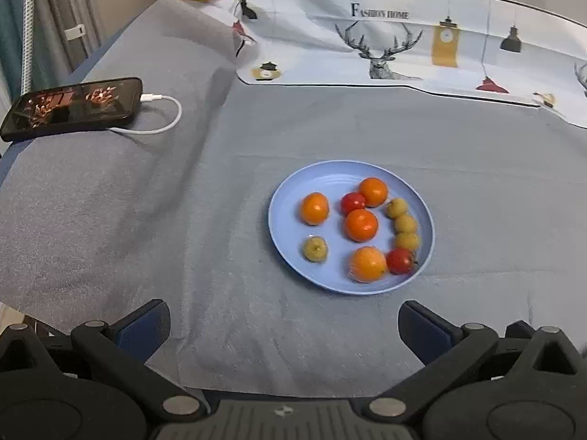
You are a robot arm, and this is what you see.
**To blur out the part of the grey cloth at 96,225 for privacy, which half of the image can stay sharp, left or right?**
right

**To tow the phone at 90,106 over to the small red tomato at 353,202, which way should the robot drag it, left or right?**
right

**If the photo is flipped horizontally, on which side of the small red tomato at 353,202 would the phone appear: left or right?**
right

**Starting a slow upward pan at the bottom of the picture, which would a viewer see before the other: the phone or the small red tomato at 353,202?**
the small red tomato

